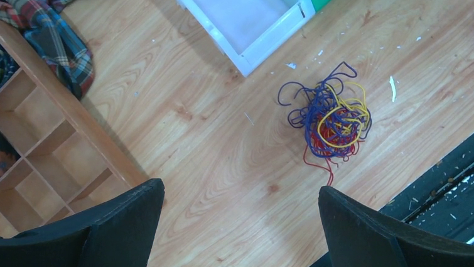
Is the wooden tray near <73, 171> at a distance of at most 64 cm from the gripper's fingertips, in a straight line? Yes or no?
yes
is the robot's hand on the left or right of the plaid cloth near <32, 15> in this shot?
right
In the wrist camera image, which vertical direction is the plaid cloth near <32, 15> from the wooden tray near <73, 171>? Reply with down or up.
up
Moving forward 40 cm, would the gripper's fingertips stop short of the plaid cloth near <32, 15>? Yes or no?
no
